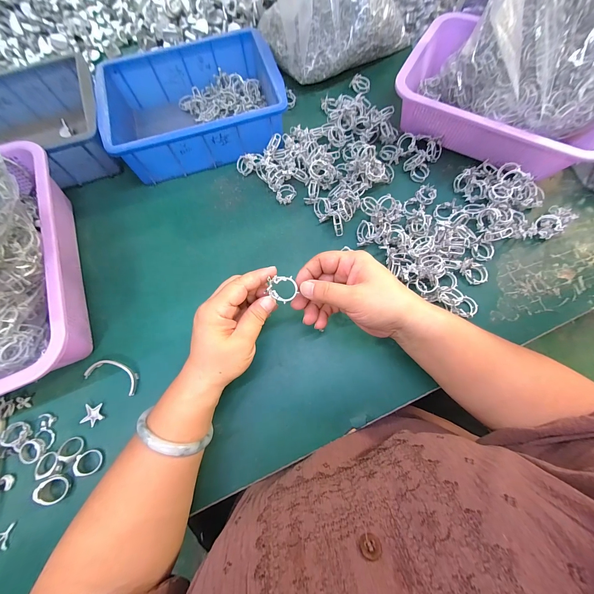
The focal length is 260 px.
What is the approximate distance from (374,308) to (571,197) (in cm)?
37.0

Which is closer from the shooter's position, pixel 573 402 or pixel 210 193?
pixel 573 402

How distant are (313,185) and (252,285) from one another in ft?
0.636

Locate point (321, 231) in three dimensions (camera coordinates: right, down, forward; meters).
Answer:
(0.034, -0.090, 0.353)

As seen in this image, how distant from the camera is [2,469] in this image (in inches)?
10.65

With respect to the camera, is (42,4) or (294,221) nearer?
(294,221)

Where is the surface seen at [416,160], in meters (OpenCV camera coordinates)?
(0.170, -0.195, 0.363)

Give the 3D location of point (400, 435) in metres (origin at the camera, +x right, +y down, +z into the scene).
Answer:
(0.095, 0.128, 0.235)

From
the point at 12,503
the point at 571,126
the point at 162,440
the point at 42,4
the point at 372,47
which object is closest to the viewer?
the point at 162,440

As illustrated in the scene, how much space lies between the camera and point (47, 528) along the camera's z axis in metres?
0.258

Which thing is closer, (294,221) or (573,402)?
(573,402)

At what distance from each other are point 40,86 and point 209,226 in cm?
34.4

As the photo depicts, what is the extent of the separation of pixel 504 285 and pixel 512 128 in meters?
0.185

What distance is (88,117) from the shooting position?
13.48 inches

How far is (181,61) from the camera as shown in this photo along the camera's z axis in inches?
15.25

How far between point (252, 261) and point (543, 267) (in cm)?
37.2

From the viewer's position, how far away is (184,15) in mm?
443

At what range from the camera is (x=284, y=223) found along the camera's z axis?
359mm

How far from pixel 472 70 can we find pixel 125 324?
0.538 meters

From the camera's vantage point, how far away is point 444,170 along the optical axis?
37.4 centimetres

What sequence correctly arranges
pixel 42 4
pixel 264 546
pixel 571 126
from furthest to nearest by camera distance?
1. pixel 42 4
2. pixel 571 126
3. pixel 264 546

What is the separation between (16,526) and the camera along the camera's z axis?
25.7cm

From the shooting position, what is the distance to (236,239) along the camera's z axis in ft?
1.164
